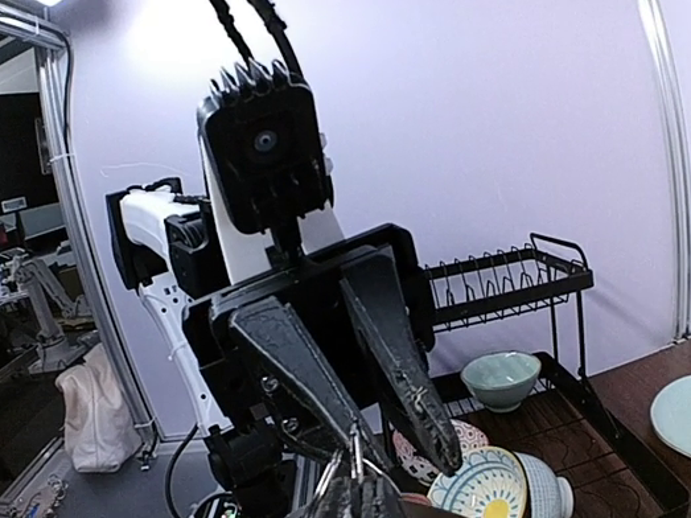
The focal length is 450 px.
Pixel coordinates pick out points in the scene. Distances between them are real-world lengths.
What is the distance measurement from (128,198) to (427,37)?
0.465 metres

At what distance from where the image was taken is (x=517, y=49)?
0.600 meters

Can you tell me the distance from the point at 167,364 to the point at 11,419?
9.731 ft

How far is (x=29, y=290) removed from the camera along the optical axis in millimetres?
1110

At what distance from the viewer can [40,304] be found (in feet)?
3.698

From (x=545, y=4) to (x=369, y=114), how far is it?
343 millimetres

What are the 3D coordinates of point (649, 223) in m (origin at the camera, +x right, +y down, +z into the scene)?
(0.533, -0.061, 0.662)

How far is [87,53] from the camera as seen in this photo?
58.8 centimetres

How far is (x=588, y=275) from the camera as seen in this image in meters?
0.445

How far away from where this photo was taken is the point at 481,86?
2.013 ft

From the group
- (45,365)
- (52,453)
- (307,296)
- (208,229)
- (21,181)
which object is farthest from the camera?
(45,365)

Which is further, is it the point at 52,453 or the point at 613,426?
the point at 52,453

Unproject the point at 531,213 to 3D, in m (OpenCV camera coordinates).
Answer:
(0.290, -0.071, 0.657)

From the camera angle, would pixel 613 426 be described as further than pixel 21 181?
No

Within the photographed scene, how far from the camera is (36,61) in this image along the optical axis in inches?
22.35

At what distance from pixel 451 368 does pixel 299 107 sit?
640mm

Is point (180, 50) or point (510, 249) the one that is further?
point (510, 249)

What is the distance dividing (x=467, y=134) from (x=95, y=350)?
0.762 m

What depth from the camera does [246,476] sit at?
0.453 metres

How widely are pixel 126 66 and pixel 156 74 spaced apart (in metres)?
0.057

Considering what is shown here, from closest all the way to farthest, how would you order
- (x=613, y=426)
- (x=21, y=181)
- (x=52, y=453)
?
(x=613, y=426)
(x=21, y=181)
(x=52, y=453)

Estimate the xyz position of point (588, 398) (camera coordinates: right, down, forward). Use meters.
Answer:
(0.318, 0.184, 0.510)

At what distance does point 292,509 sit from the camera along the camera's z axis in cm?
51.1
